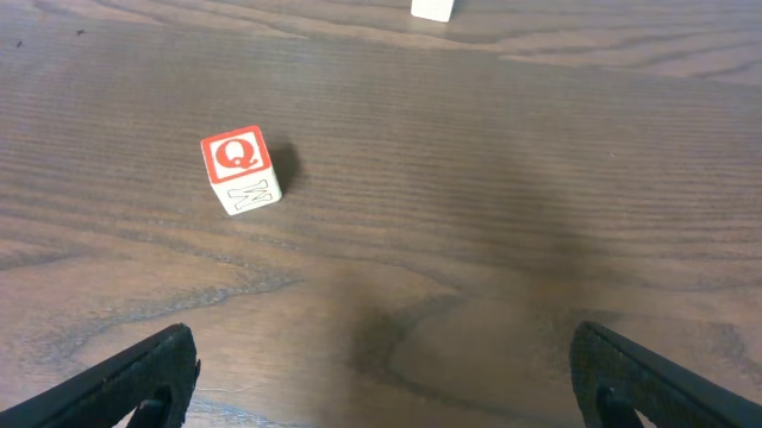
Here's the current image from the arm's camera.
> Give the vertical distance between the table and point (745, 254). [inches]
0.0 in
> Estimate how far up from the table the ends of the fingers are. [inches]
3.4 in
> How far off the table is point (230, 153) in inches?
1.2 in
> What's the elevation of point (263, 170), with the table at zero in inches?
1.2 in
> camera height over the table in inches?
7.3 in
